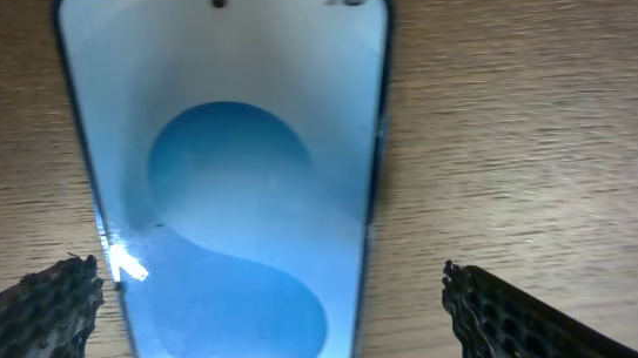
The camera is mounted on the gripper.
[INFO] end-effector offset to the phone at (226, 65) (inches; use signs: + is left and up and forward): 0, 2, 1
